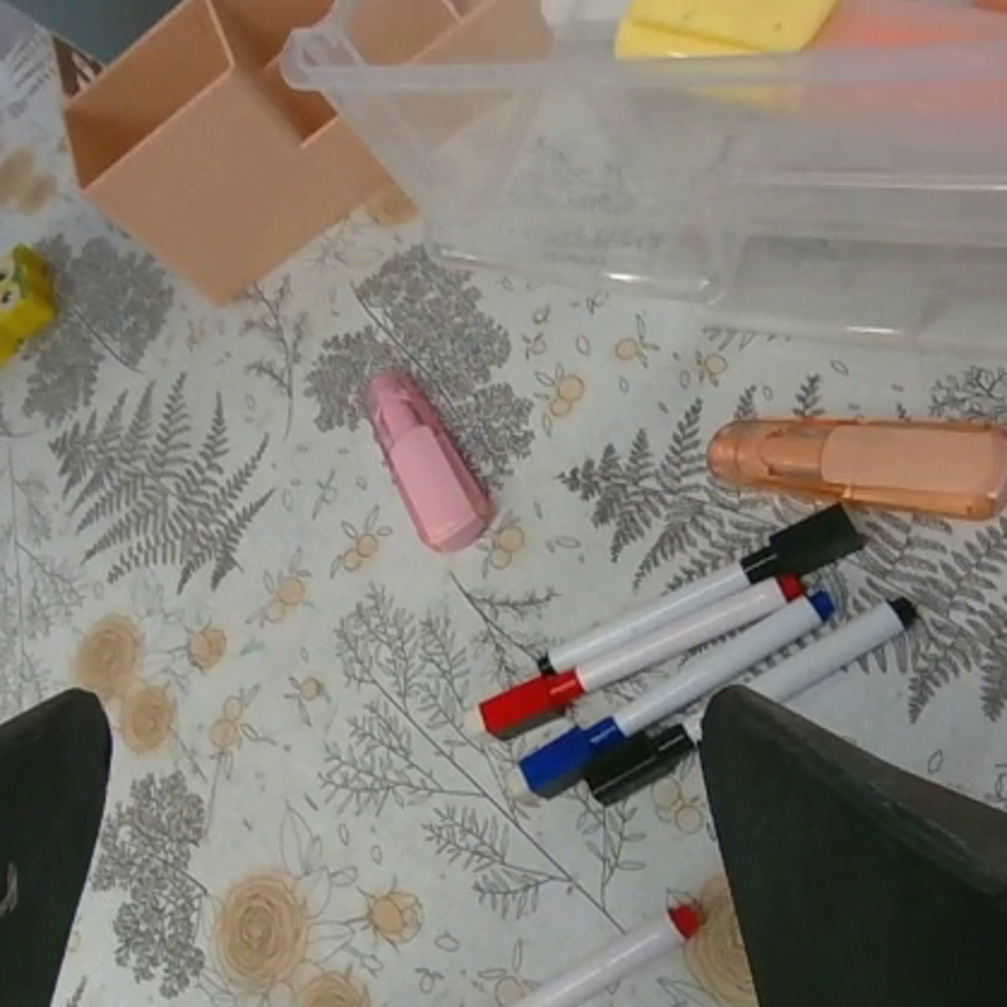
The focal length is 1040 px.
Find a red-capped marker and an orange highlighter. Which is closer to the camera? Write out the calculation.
Red-capped marker: pixel (544, 695), depth ≈ 32.8 cm
Orange highlighter: pixel (933, 467), depth ≈ 29.0 cm
Comparison: 29.0 < 32.8
Answer: orange highlighter
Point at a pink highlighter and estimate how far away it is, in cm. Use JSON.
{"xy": [445, 496], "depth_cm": 37.2}
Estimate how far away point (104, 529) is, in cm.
48.3
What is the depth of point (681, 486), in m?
0.342
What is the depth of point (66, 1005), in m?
0.398
